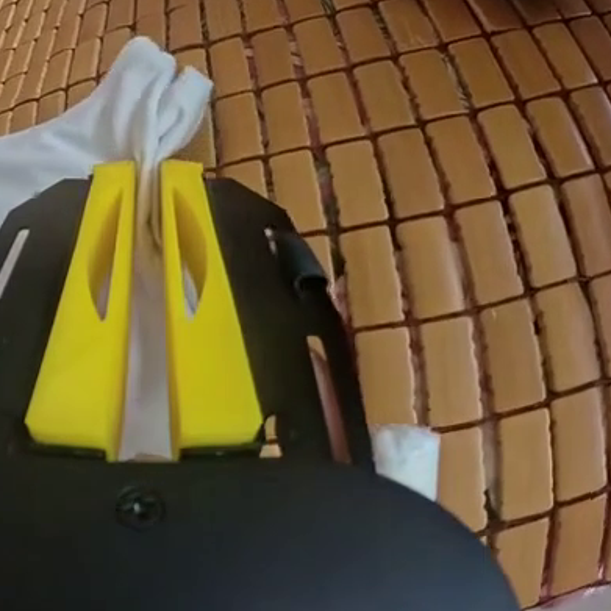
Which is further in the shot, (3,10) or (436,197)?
(3,10)

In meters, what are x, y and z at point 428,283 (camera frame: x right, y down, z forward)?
(0.046, -0.006, 0.167)

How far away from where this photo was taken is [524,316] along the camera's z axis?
0.525 ft

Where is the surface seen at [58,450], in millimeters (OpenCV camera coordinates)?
(-34, 24, 58)

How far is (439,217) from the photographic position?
0.170 meters

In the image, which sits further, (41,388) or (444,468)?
(444,468)

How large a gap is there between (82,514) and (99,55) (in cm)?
25.7

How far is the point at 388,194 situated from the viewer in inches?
6.88

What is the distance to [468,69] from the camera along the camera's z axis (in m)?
0.178

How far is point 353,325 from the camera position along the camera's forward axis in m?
0.167

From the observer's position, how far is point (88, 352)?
0.067m

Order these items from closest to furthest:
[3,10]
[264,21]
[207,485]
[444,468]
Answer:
1. [207,485]
2. [444,468]
3. [264,21]
4. [3,10]

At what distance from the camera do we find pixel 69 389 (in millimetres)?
62

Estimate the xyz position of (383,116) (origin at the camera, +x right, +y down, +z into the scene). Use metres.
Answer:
(0.037, -0.077, 0.179)

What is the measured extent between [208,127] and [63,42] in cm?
14.7

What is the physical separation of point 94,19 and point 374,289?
24.4 cm

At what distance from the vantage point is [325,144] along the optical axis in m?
0.181

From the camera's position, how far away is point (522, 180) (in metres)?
0.168

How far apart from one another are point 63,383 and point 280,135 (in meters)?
0.153

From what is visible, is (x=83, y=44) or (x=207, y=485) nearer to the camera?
(x=207, y=485)

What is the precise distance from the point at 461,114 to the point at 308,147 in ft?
0.224

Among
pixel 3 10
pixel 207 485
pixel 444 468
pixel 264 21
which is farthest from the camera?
pixel 3 10

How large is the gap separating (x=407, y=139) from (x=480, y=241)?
51mm
